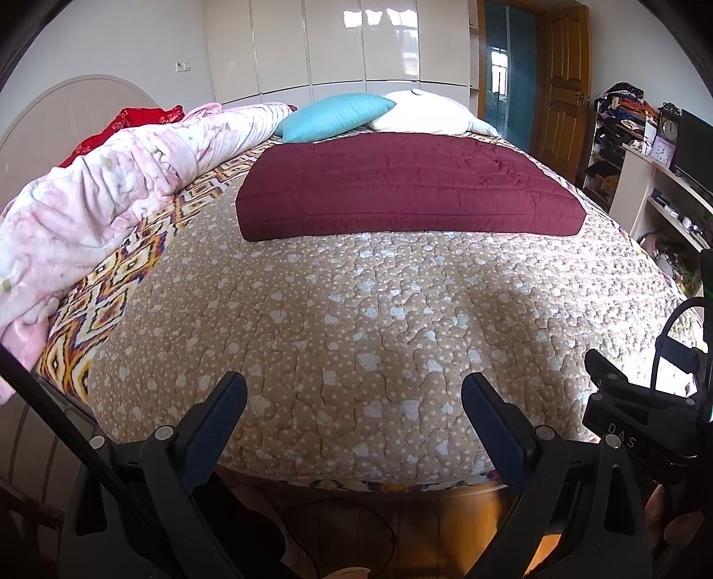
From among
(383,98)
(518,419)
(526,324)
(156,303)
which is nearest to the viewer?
(518,419)

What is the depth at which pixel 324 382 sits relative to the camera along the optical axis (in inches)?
8.21

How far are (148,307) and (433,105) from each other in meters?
1.100

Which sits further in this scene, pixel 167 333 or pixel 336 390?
pixel 167 333

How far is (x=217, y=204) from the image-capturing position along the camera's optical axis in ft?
1.647

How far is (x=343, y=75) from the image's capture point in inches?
63.01

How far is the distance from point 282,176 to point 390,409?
0.327 m

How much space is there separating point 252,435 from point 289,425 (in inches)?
1.24

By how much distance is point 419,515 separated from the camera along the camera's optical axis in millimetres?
472

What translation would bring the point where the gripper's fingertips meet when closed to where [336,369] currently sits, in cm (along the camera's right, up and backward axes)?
(-1.5, -2.4, -8.5)

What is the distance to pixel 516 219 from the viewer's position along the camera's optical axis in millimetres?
308

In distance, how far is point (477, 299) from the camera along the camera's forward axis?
0.257 m

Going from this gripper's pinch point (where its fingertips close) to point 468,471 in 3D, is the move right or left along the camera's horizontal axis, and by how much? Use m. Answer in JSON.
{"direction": "right", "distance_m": 0.083}

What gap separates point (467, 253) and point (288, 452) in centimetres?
28.7

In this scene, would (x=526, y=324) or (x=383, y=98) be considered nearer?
(x=526, y=324)

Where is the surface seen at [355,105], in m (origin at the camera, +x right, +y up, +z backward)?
(0.000, 0.693, -0.817)

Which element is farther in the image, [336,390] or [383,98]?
[383,98]

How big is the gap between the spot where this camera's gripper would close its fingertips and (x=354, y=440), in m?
0.085

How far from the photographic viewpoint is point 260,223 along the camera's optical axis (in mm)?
341

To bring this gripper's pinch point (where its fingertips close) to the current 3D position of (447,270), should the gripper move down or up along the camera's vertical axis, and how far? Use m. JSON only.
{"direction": "up", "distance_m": 0.065}

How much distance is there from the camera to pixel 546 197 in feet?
0.958

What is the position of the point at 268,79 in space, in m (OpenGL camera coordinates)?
(-0.689, 1.720, -1.585)

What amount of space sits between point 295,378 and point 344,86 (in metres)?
2.250

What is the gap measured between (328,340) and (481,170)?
0.314m

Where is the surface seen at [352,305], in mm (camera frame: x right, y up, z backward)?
(-3, -9, -269)

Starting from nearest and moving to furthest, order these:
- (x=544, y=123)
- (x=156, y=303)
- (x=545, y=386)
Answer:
(x=545, y=386) < (x=156, y=303) < (x=544, y=123)

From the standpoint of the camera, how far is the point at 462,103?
68.82 inches
